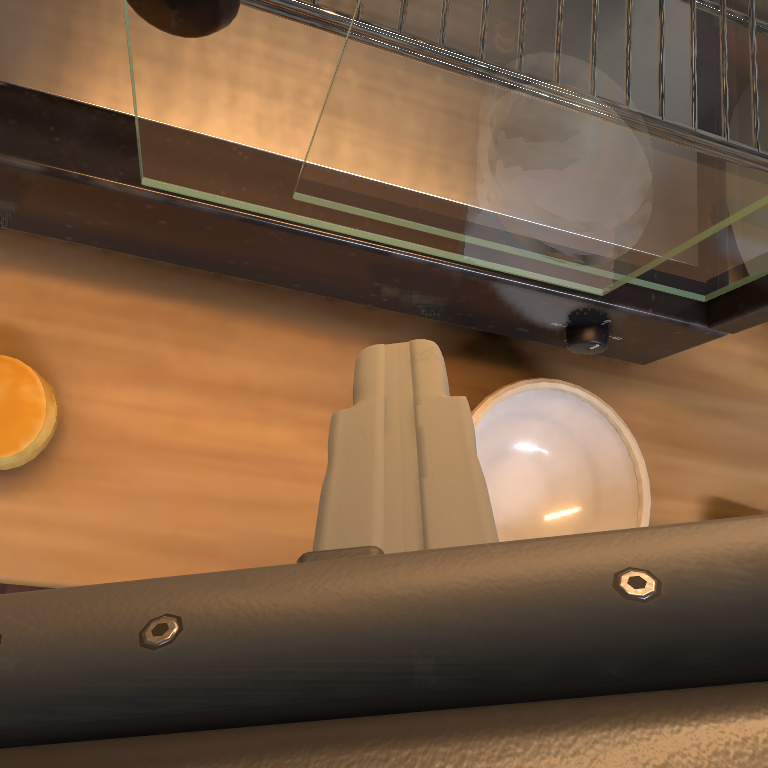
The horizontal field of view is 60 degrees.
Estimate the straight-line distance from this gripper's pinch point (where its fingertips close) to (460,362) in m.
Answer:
0.325

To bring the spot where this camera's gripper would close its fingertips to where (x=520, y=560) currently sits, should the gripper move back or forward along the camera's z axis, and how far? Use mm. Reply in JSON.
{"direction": "back", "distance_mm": 90}

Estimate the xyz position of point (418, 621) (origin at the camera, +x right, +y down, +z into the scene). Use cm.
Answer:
(0.4, 2.4, 6.8)

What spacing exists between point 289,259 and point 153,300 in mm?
100

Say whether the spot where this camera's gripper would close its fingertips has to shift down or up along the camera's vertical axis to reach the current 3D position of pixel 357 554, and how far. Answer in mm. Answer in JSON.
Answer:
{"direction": "down", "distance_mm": 25}

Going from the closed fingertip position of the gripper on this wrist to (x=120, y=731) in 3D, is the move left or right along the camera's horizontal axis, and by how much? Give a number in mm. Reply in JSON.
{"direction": "left", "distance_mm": 29}

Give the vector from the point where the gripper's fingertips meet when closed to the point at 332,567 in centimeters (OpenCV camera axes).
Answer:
(-1.0, 2.3, -8.7)

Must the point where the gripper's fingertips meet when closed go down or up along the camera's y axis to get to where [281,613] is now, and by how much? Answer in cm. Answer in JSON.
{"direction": "down", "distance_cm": 2.6}

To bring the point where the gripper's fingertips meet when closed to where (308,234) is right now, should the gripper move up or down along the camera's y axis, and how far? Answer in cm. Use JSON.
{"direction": "up", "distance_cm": 8.0}

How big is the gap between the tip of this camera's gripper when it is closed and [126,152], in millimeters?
253

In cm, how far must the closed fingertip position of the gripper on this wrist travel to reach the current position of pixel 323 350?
29.6

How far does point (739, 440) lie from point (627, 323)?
191mm

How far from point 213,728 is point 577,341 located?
411mm

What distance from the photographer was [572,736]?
0.054 m

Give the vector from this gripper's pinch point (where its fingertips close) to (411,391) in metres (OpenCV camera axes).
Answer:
(0.001, 0.003, -0.027)

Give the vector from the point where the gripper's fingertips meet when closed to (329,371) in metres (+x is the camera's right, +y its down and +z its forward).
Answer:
(-0.042, -0.007, 0.290)

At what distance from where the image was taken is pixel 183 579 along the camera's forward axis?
78mm

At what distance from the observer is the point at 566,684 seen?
0.196ft

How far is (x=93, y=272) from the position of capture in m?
0.422

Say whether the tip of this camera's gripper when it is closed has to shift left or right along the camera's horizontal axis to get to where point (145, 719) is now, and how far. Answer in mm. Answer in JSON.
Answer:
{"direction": "left", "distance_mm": 27}
